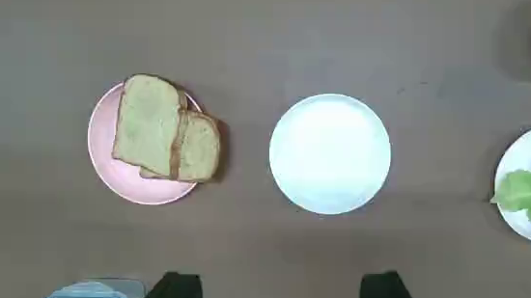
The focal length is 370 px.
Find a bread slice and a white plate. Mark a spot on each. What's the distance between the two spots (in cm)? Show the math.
Bread slice: at (151, 102), depth ≈ 55.9 cm
White plate: at (330, 141), depth ≈ 57.1 cm
Difference in the image plane ≈ 27.6 cm
Depth difference = 57.1 - 55.9 = 1.2 cm
Total distance = sqrt(difference in the image plane^2 + depth difference^2) = sqrt(27.6^2 + 1.2^2) = 27.6 cm
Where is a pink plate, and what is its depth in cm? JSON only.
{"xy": [121, 176], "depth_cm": 59.9}
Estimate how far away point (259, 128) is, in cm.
59.3
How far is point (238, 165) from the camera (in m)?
0.602
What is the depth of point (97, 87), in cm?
60.4
